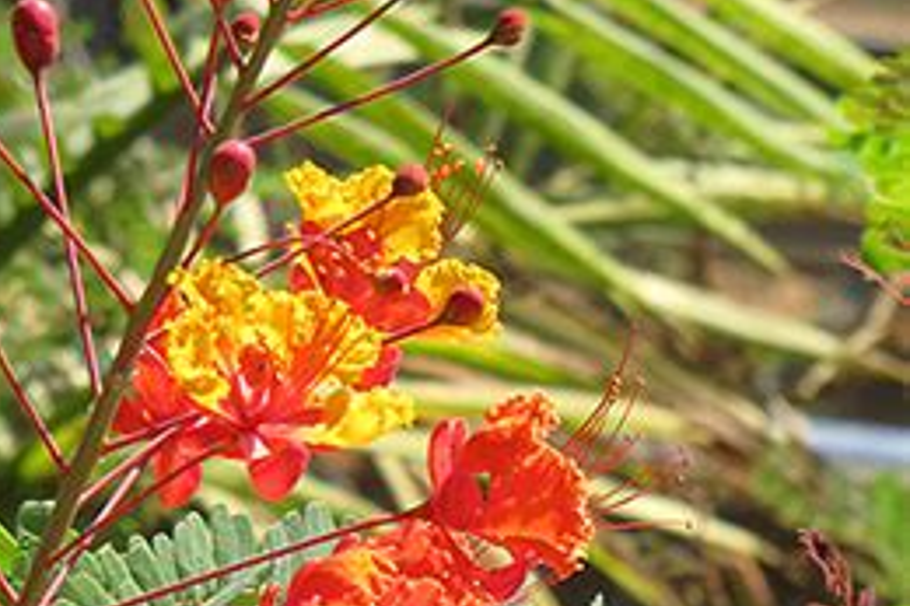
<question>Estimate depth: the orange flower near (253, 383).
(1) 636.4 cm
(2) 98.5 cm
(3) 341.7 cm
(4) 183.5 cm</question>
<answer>2</answer>
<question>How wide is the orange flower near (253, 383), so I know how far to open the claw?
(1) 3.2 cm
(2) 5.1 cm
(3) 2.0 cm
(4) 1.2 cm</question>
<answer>2</answer>
